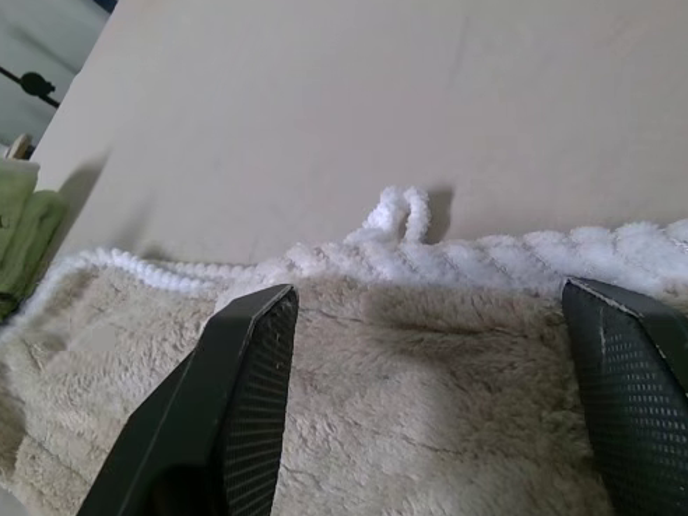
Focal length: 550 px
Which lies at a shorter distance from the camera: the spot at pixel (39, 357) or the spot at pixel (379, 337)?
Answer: spot at pixel (379, 337)
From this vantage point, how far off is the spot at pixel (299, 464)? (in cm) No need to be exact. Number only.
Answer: 13
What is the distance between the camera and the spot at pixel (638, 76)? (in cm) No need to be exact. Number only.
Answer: 12
